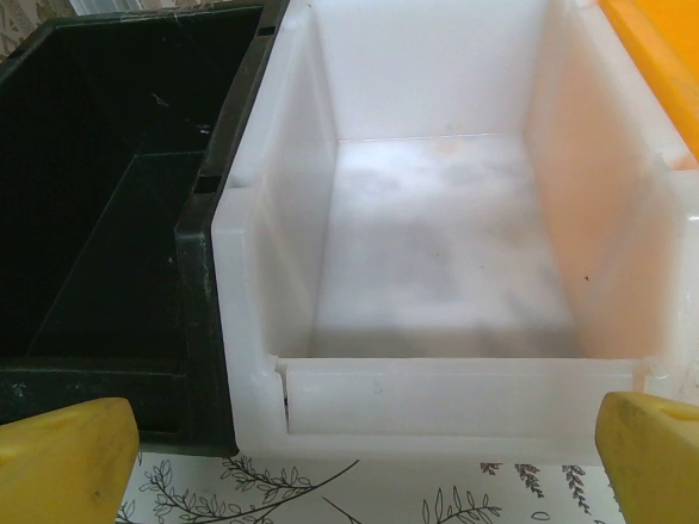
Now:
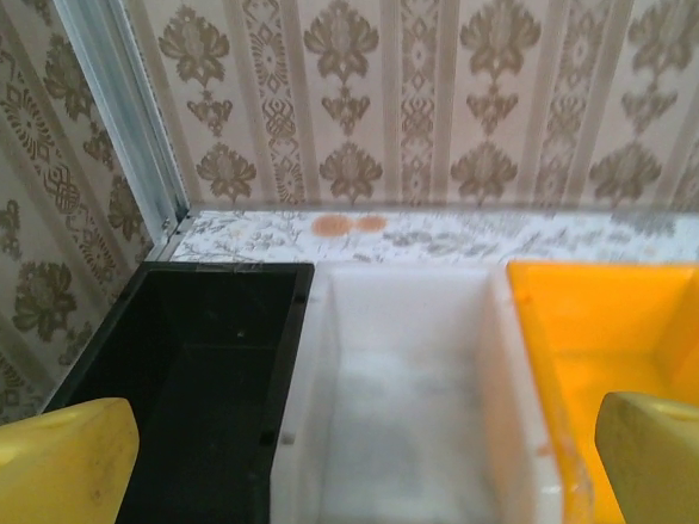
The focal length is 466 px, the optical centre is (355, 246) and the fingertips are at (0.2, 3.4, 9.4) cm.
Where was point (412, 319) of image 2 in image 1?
[436, 80]
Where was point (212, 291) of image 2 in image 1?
[152, 59]
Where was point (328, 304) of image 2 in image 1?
[310, 38]
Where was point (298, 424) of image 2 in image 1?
[258, 164]
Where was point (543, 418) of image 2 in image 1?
[672, 123]
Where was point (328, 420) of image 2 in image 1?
[323, 225]
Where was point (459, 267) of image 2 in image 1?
out of view
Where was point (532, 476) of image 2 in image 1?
[664, 201]
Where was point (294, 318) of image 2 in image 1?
[256, 51]
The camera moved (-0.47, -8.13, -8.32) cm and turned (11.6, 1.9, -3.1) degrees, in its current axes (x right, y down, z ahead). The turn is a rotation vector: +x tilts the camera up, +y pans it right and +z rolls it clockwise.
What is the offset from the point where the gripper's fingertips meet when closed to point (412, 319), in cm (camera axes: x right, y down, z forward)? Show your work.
In image 1: (436, 80)
Lens distortion: small
Corrected for the turn = (436, 80) rotated by (-11.6, -1.9, 3.1) degrees = (423, 185)
Parallax in y = 185 − 319 = -134 px
Pixels from centre = 185 − 246 = -61 px
Depth = (focal length × move down − pixels from centre × move ahead) / parallax = (466 × (-8.13) − (-61) × (-8.32)) / (-134) = (-3788.58 − 507.52) / (-134) = -4296.1 / (-134) = 32.1 cm
Right of the camera = (x − centre x) × depth / focal length = (412 − 355) × 32.1 / 466 = 3.9 cm
Down from the camera = (y − centre y) × depth / focal length = (319 − 246) × 32.1 / 466 = 5.0 cm
Offset = (right, down, depth) − fingertips = (3.9, 5.0, 32.1) − (0.2, 3.4, 9.4) = (3.7, 1.6, 22.7) cm
Would closing now pinch that exact spot? no
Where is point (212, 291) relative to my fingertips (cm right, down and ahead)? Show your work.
In image 1: (152, 59)
Lens distortion: small
Corrected for the turn = (152, 59) rotated by (-11.6, -1.9, 3.1) degrees = (154, 149)
Parallax in y = 149 − 291 = -142 px
Pixels from centre = 149 − 246 = -97 px
Depth = (focal length × move down − pixels from centre × move ahead) / parallax = (466 × (-8.13) − (-97) × (-8.32)) / (-142) = (-3788.58 − 807.04) / (-142) = -4595.62 / (-142) = 32.4 cm
Right of the camera = (x − centre x) × depth / focal length = (212 − 355) × 32.4 / 466 = -9.9 cm
Down from the camera = (y − centre y) × depth / focal length = (291 − 246) × 32.4 / 466 = 3.1 cm
Offset = (right, down, depth) − fingertips = (-9.9, 3.1, 32.4) − (0.2, 3.4, 9.4) = (-10.1, -0.3, 23.0) cm
Would closing now pinch that exact spot? no
